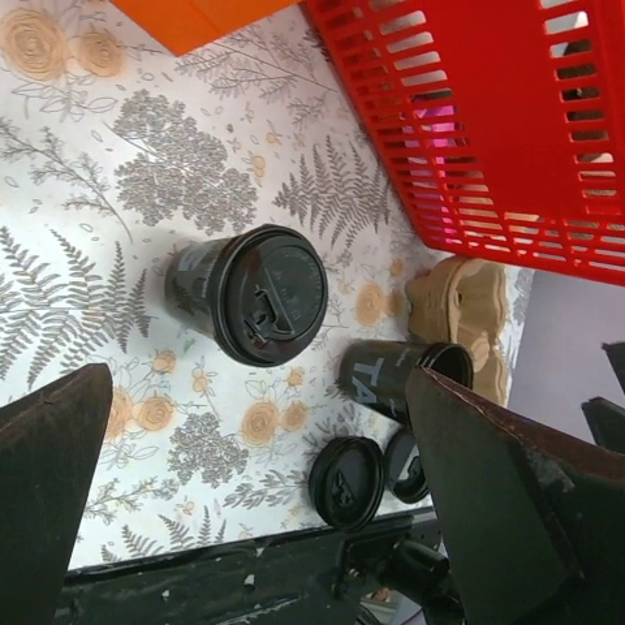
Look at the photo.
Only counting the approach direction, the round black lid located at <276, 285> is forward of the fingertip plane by 13.3 centimeters.
